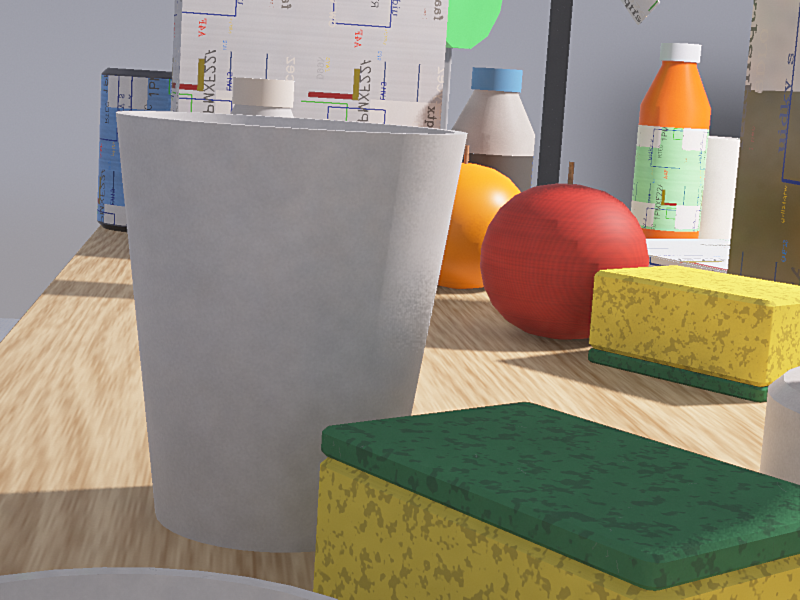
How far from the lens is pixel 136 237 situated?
0.33 meters

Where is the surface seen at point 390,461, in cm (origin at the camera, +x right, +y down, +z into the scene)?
(-0.2, 3.2, 27.4)

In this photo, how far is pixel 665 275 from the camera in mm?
583

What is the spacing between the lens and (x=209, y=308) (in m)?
0.32

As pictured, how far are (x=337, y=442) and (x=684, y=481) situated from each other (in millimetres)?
70

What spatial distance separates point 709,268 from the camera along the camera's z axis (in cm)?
87.6

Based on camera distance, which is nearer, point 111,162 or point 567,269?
point 567,269

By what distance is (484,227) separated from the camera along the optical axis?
2.459ft

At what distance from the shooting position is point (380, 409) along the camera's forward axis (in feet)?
1.09

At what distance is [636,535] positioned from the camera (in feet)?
0.76

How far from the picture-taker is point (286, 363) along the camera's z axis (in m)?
0.32

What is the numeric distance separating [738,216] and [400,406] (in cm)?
42.8

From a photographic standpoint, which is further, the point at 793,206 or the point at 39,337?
the point at 793,206

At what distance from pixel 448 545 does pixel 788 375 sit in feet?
0.58

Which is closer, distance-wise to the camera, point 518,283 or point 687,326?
point 687,326

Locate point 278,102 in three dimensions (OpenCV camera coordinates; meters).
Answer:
(-0.059, -0.096, 0.680)

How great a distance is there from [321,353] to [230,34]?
1.703 ft
